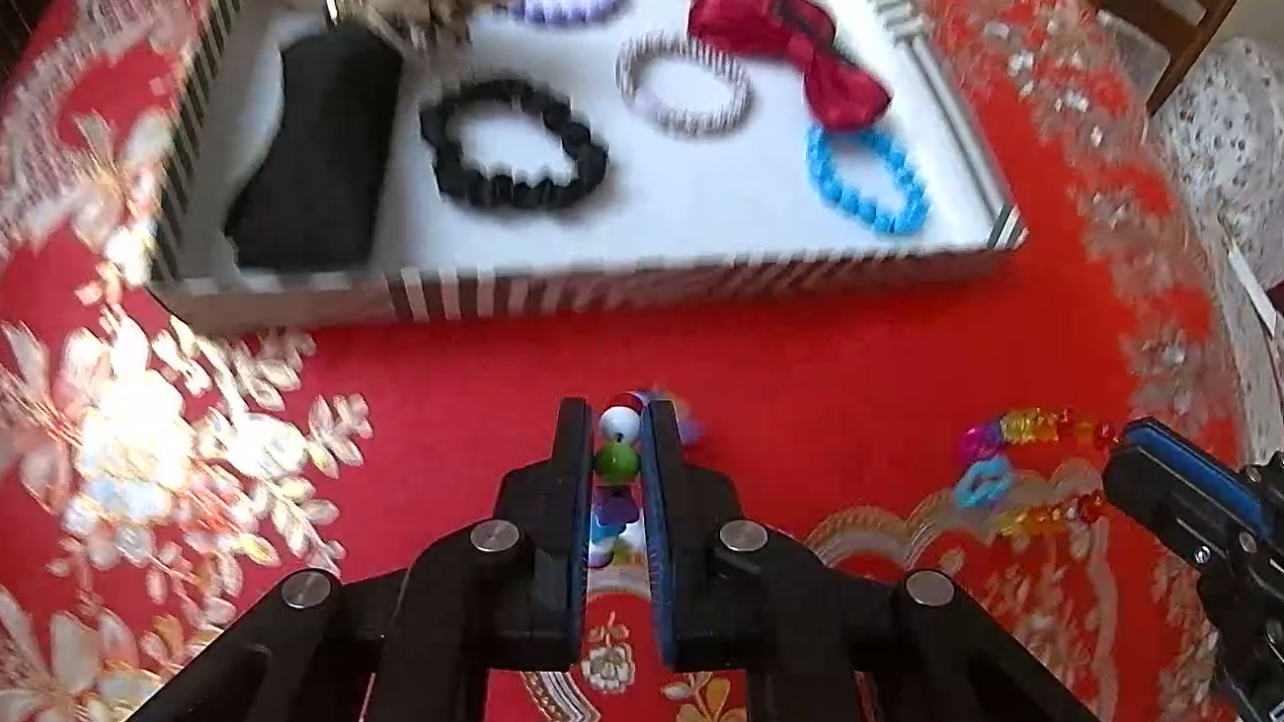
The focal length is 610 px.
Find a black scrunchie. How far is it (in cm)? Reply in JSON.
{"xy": [462, 181], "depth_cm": 20.2}
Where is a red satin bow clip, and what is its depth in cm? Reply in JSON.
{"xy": [764, 20], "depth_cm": 26.7}
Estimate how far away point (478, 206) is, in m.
0.213
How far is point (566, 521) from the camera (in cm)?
8.6
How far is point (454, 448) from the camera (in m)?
0.178
